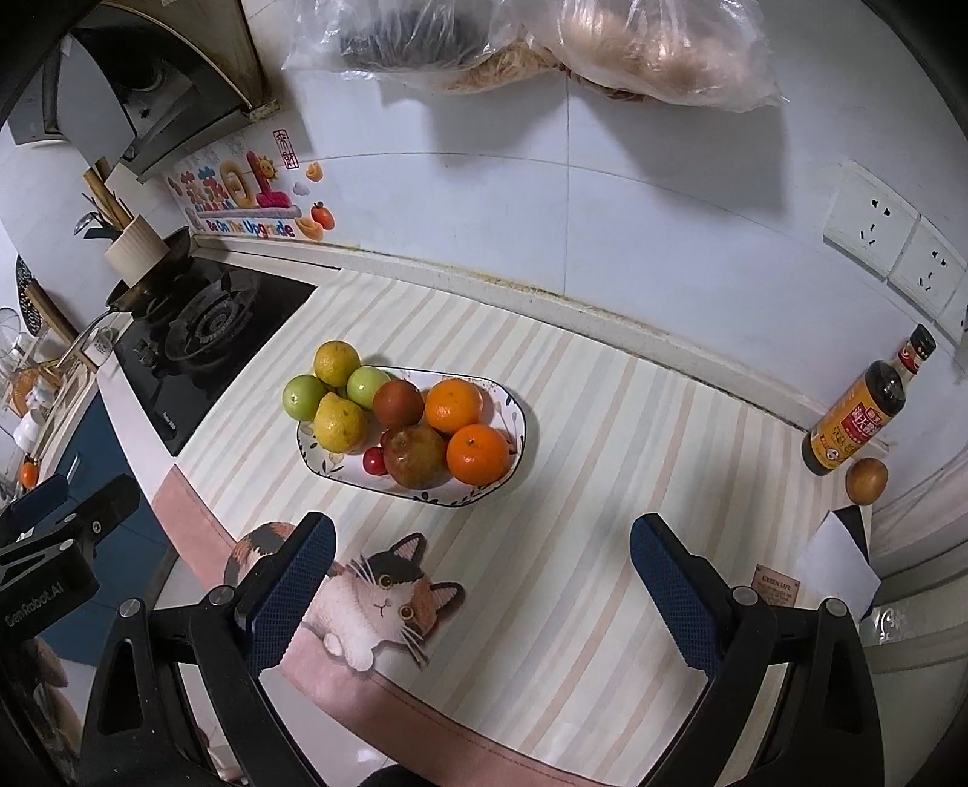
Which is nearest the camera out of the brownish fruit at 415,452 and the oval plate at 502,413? Should be the brownish fruit.
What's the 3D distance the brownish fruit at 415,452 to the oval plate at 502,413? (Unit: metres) They're about 0.113 metres apart.
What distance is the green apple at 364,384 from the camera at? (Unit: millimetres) Estimated at 408 millimetres.
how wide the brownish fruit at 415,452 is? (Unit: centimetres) Somewhere near 6.0 centimetres.
